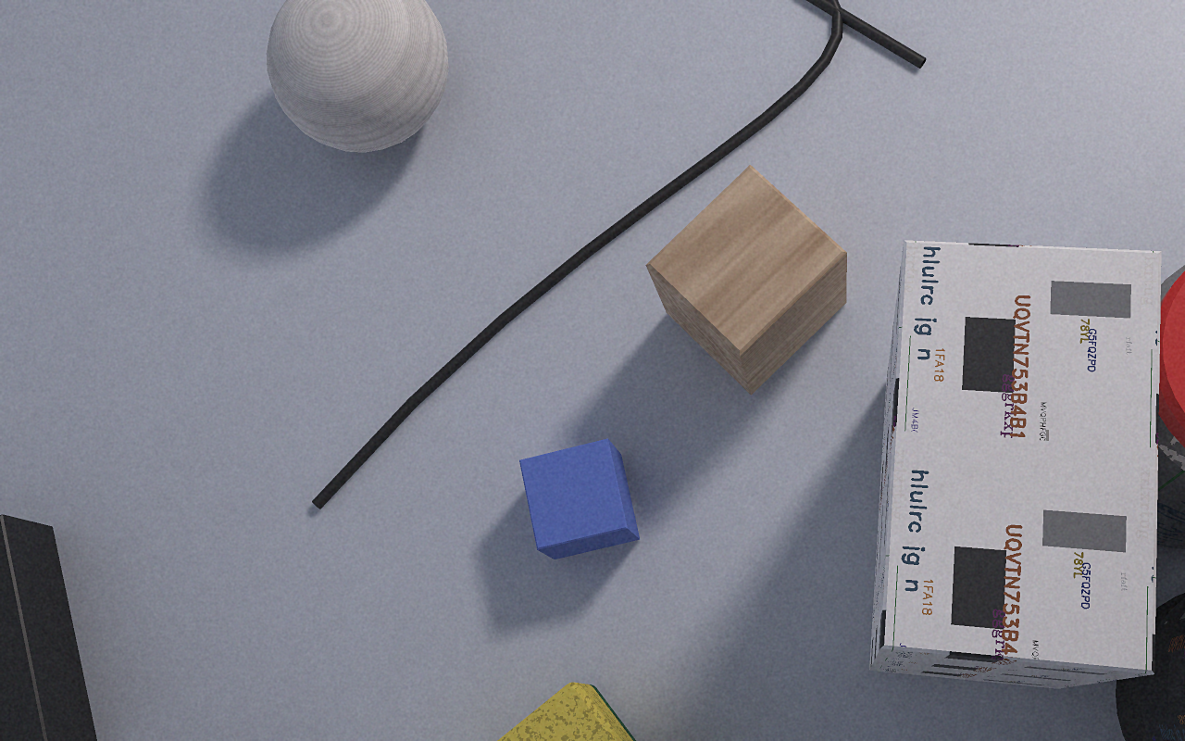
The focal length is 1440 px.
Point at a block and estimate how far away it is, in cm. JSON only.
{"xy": [751, 279], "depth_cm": 46.2}
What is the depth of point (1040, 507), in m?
0.34
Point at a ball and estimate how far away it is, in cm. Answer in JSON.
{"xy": [357, 69], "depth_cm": 50.3}
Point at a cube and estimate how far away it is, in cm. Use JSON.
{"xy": [579, 499], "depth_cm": 48.4}
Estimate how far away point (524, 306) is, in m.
0.53
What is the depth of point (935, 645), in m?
0.33
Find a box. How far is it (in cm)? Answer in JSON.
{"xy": [1020, 466], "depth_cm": 34.1}
